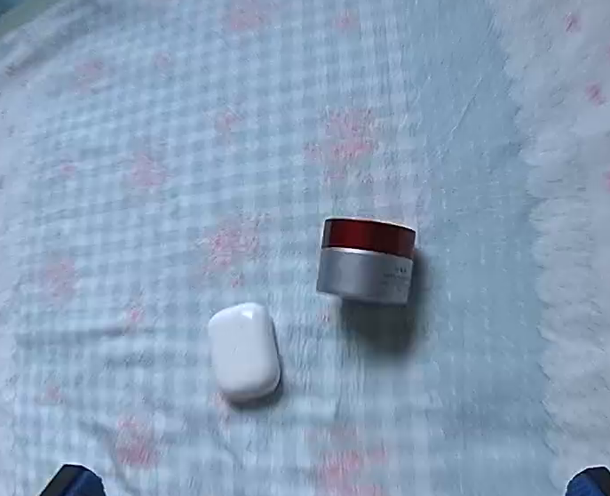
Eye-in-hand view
nearer the camera, point [270, 236] or point [544, 221]: Point [544, 221]
nearer of point [104, 187] and point [448, 332]: Point [448, 332]
distance camera to point [61, 427]: 0.39 meters
point [443, 50] depth from viewpoint: 0.35 meters
point [511, 124] depth estimate: 0.32 meters
Euclidean distance point [61, 427] to point [544, 221]: 0.38 meters
